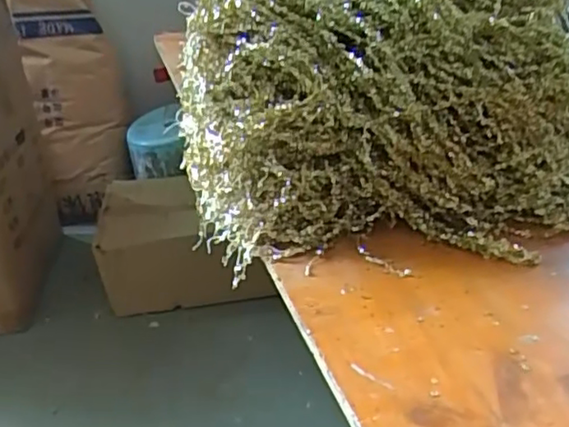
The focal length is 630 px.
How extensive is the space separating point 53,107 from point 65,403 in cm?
76.7

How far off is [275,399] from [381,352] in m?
0.782

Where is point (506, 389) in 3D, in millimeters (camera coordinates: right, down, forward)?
(154, 122, 437)

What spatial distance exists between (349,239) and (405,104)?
137mm

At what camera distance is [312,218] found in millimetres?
598

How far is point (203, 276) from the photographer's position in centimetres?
141.0

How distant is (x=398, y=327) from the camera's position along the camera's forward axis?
0.500 metres

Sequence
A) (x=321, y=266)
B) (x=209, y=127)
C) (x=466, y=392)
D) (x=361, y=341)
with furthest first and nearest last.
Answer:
(x=209, y=127) > (x=321, y=266) > (x=361, y=341) > (x=466, y=392)

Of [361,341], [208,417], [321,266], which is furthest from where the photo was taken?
[208,417]

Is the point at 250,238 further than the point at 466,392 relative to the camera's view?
Yes

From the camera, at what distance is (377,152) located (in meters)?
0.589

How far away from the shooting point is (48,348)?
1.345 m

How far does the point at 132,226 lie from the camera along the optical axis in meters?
1.447

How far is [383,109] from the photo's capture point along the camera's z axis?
56.5cm

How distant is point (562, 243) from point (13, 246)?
42.78 inches

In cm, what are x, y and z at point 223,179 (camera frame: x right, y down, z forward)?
(-6.0, -3.3, 61.3)

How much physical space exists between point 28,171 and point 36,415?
1.686ft

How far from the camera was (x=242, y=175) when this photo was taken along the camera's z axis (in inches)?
23.55

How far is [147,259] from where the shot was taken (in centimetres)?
139.9

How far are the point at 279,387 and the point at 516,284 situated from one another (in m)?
0.771

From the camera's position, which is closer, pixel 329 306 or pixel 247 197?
pixel 329 306

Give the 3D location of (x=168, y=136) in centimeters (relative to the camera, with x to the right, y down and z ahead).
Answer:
(-28.8, -19.2, 155.8)

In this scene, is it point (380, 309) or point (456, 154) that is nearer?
point (380, 309)
